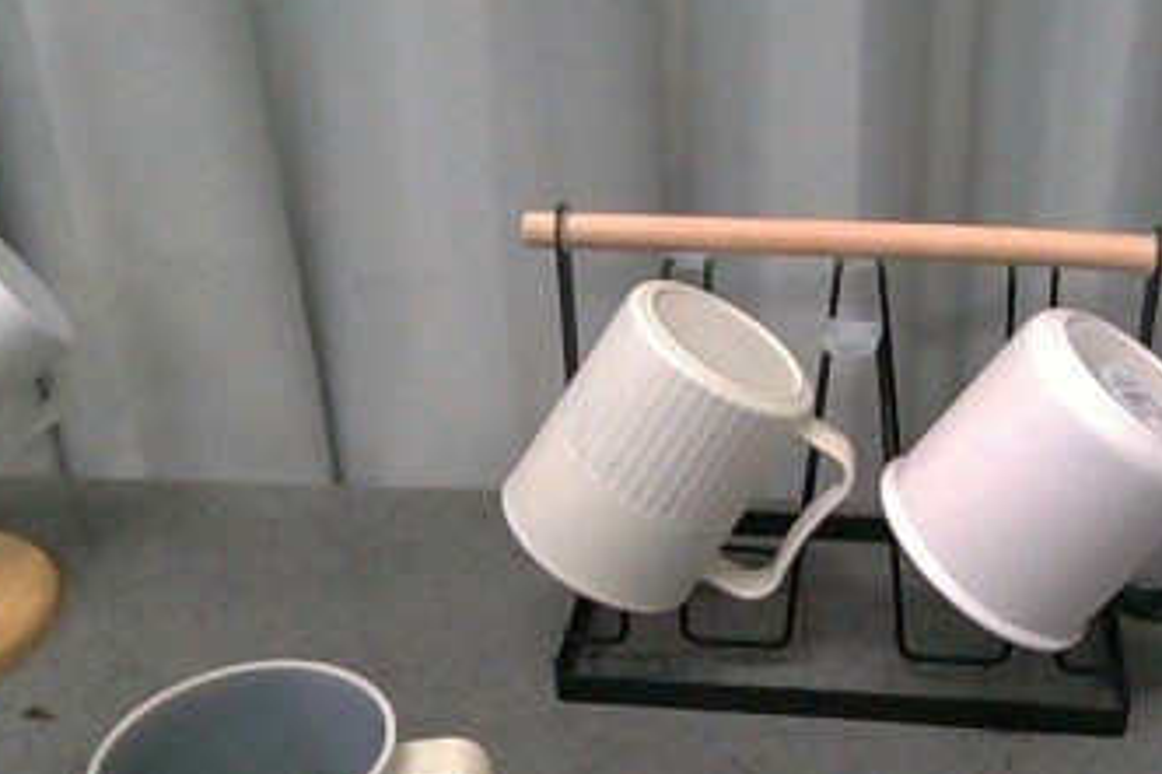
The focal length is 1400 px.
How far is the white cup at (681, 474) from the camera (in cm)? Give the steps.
Real size: about 11.5 cm
Endpoints: (596, 597), (776, 338)
Size in the image = sqrt((776 - 596)^2 + (597 - 338)^2) = 315 px
Distance from the camera = focal length * real size / size in the image = 1400 * 11.5 / 315 = 51.1 cm
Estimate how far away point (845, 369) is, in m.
0.546
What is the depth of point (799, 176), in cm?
62.3
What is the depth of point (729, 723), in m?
0.548
